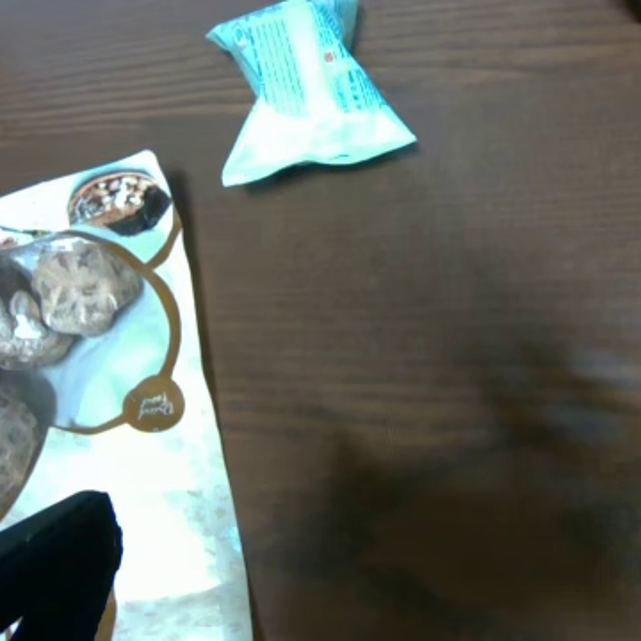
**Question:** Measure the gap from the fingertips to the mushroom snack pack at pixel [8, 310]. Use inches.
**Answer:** 7.8 inches

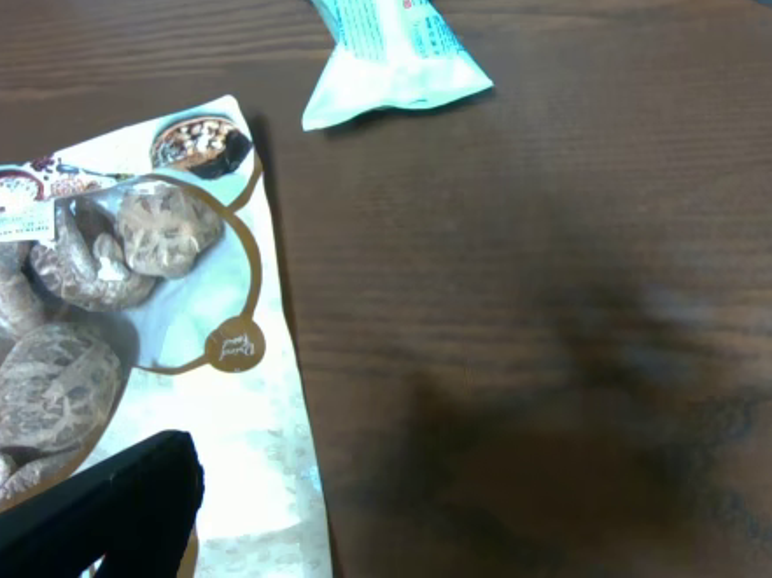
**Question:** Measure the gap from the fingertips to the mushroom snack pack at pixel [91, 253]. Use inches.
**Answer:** 7.8 inches

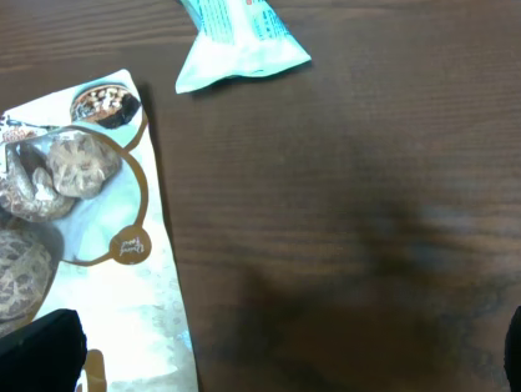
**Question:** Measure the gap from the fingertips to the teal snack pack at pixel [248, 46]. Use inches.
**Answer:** 8.0 inches

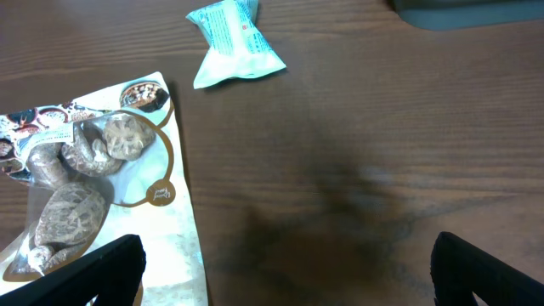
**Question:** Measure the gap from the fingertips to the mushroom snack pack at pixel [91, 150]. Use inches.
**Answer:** 7.8 inches

